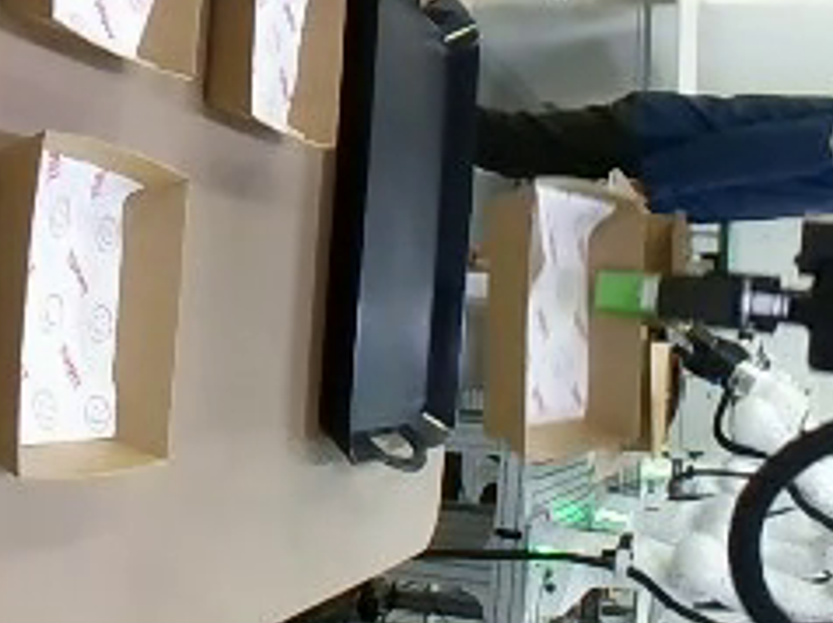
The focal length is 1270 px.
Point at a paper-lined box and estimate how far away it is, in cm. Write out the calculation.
Location: (82, 257)
Edge pixels: (68, 476), (90, 137)
Apparent size = sqrt((90 - 68)^2 + (476 - 137)^2) = 340 px
Real size: about 15.9 cm
Distance from the camera = focal length * real size / apparent size = 1270 * 15.9 / 340 = 59.4 cm
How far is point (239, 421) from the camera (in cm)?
79.2
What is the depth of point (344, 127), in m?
0.879
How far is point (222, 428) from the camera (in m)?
0.764
